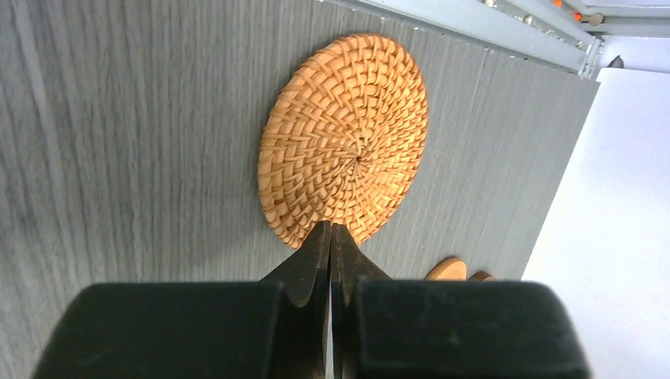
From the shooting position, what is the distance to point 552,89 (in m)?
0.33

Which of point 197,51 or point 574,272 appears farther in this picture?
point 574,272

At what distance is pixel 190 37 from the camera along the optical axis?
0.10m

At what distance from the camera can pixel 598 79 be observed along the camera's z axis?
18.27 inches

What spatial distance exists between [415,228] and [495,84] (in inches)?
4.74

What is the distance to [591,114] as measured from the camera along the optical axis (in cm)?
47.7

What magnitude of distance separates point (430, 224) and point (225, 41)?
7.69 inches

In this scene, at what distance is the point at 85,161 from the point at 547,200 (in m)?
0.54

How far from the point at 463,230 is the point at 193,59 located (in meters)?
0.27

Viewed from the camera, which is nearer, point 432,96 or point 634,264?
point 432,96

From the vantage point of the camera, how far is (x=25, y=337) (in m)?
0.10

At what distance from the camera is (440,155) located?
230 mm

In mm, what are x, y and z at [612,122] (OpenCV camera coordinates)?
(381, -92, 463)

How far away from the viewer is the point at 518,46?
0.26 meters

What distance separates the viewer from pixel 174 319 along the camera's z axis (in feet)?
0.10

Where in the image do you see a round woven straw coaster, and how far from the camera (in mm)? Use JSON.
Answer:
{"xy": [344, 138], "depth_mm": 153}

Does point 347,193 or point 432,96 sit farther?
point 432,96

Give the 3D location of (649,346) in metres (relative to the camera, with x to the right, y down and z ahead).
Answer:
(0.437, 0.217, 0.470)
